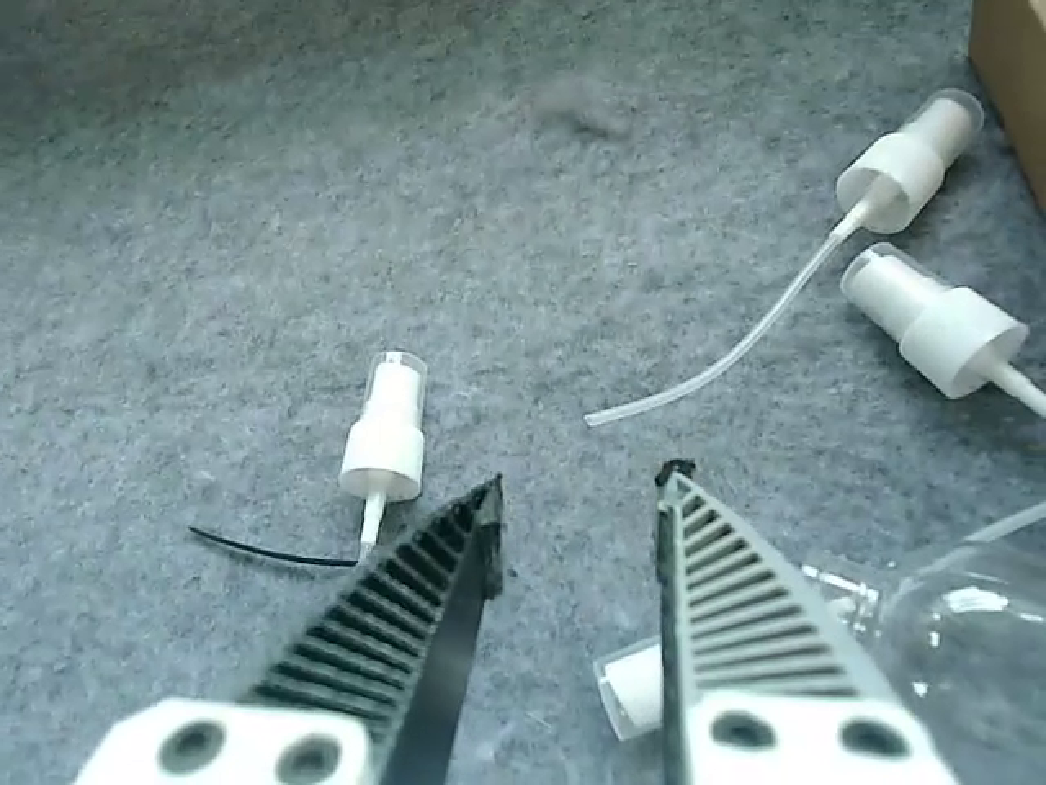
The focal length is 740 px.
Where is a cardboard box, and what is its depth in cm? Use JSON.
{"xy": [1007, 31], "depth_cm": 20.3}
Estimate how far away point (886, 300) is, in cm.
18.9
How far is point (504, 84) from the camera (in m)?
0.30
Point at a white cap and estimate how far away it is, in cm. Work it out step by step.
Position in the image: (912, 156)
Endpoints: (888, 134), (939, 185)
Apparent size = sqrt((939 - 888)^2 + (185 - 134)^2) = 72 px
True size: about 2.0 cm
Depth = focal length * true size / apparent size = 740 * 2.0 / 72 = 20.6 cm
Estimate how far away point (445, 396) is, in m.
0.23
